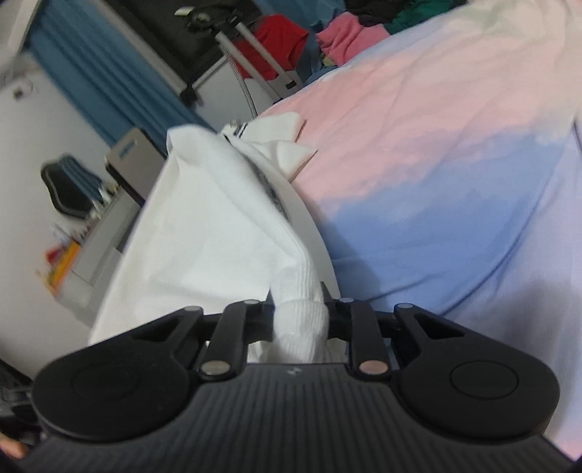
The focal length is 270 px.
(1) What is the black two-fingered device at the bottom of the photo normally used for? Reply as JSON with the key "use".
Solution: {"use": "gripping and picking up objects"}
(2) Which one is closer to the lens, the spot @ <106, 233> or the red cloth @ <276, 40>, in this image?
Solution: The red cloth.
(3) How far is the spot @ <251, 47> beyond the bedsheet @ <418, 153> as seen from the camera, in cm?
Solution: 86.2 centimeters.
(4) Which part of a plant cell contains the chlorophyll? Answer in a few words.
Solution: The chloroplasts
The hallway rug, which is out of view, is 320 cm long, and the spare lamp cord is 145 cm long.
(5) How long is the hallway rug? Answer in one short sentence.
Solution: The hallway rug is 320 cm long.
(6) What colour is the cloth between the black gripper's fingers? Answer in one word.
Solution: White
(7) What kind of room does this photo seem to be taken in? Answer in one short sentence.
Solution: It looks like a bedroom.
